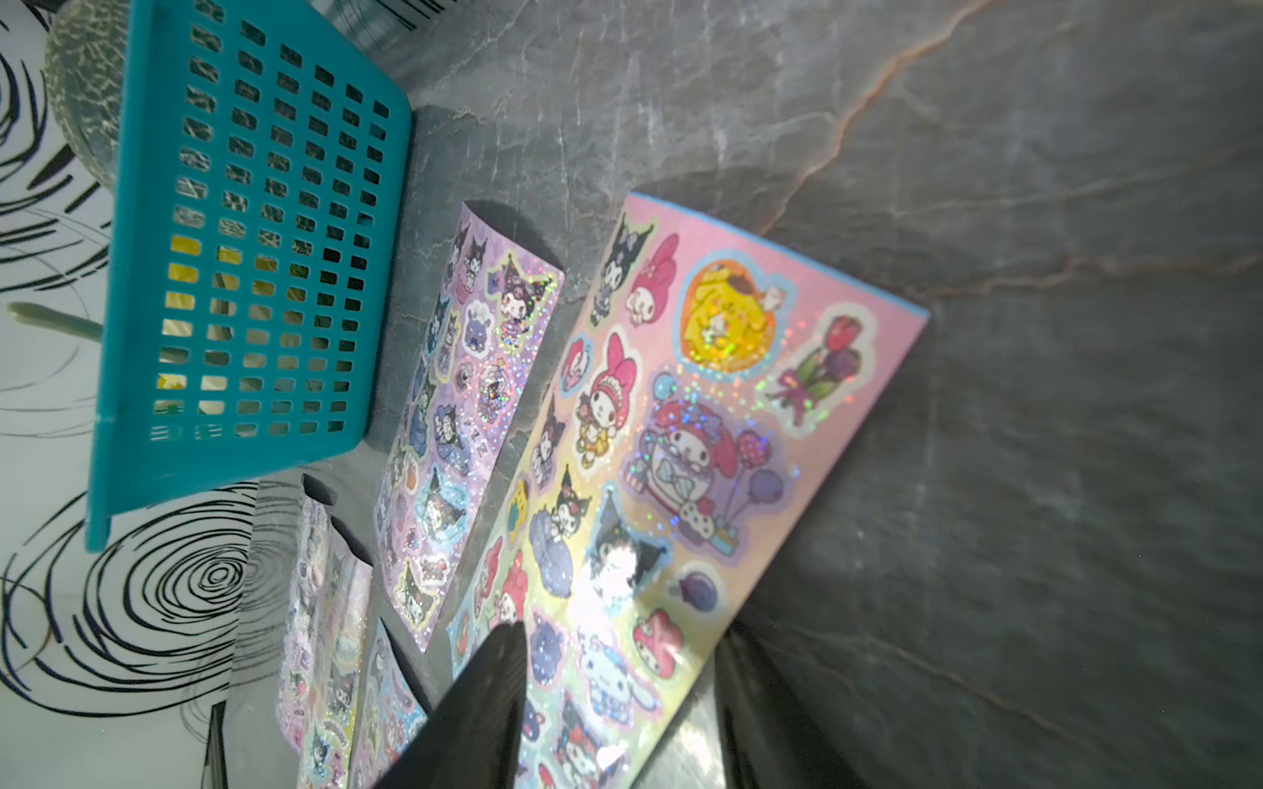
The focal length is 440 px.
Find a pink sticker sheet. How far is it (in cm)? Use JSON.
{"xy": [497, 297], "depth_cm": 16.6}
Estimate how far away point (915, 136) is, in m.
0.081
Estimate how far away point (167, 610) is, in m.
0.536
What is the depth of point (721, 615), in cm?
9.6
